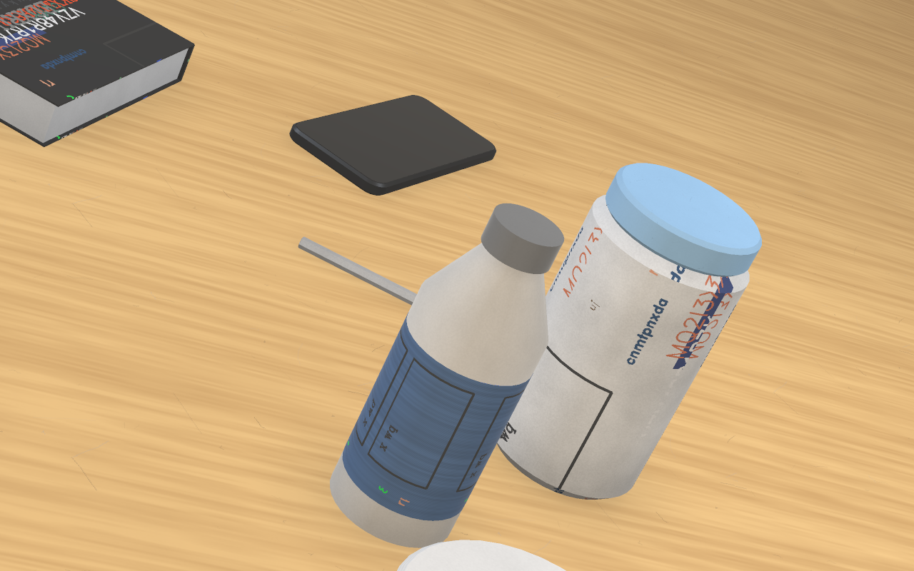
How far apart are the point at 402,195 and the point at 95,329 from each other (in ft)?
0.926

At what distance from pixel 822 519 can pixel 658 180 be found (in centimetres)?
21.7

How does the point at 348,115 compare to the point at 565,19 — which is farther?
the point at 565,19

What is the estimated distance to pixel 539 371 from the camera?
817mm

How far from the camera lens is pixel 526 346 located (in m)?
0.712

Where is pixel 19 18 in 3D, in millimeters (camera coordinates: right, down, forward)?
(-232, -142, 967)

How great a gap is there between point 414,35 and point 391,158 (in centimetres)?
23.5

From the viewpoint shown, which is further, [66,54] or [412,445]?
[66,54]

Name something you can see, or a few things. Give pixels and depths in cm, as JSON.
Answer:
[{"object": "bottle", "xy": [450, 384], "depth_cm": 71.3}]

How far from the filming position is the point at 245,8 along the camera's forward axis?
1.177 meters

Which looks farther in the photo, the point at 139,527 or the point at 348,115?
the point at 348,115

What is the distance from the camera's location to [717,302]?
2.581 feet

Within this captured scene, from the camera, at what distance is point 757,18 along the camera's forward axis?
1668 mm

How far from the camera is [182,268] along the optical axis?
86.7 centimetres

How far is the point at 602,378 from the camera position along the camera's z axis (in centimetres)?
79.9

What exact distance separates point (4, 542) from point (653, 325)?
0.952 feet

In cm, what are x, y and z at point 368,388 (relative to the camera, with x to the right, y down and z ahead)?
(-4.1, 4.8, 84.4)

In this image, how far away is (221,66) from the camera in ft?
3.560
